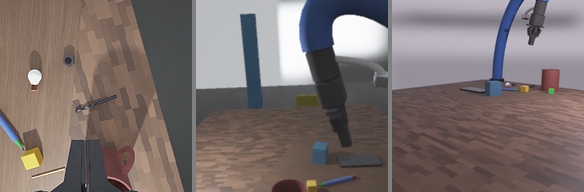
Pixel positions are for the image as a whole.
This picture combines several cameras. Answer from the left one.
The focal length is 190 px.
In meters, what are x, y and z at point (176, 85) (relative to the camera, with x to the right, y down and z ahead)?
(0.440, -0.056, 1.070)

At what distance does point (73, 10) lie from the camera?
13.41 inches

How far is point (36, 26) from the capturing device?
343 mm

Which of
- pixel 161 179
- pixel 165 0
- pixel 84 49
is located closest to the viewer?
pixel 84 49

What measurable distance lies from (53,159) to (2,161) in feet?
0.350

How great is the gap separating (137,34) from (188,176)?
1.085 m

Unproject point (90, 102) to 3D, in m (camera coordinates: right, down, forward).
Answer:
(-0.011, 0.013, 0.363)

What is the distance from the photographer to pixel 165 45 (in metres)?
1.041

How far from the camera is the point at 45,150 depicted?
37.4 cm

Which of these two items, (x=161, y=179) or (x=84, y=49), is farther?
(x=161, y=179)

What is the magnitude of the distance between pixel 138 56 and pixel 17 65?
0.748 ft

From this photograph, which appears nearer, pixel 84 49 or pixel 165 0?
pixel 84 49

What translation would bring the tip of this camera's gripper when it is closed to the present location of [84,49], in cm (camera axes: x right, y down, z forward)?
(-1.3, -12.8, 21.0)

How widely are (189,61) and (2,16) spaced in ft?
3.233

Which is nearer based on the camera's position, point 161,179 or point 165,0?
point 161,179

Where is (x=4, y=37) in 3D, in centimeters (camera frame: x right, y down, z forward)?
(-17.3, -11.0, 34.5)

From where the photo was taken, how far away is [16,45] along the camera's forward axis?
347 millimetres

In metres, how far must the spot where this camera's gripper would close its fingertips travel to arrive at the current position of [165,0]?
1.092

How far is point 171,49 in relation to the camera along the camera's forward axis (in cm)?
104.5

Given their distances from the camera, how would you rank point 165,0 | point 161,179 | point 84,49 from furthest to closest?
point 165,0, point 161,179, point 84,49

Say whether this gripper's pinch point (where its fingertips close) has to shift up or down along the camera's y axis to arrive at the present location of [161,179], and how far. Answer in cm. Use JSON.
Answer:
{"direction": "down", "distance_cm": 12.4}

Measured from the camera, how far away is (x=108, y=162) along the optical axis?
0.316 meters

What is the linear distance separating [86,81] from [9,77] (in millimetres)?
150

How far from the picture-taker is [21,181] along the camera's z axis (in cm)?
38.2

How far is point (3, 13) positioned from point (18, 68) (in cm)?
10.3

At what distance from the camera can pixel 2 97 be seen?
359mm
